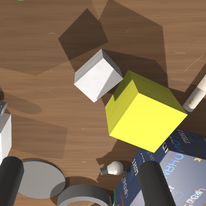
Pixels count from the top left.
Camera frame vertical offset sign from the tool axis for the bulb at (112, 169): down
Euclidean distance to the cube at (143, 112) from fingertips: 113 mm
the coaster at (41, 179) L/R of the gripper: left
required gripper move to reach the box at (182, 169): right 126 mm, down 106 mm, forward 97 mm
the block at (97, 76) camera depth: 229 mm
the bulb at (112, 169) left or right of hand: right
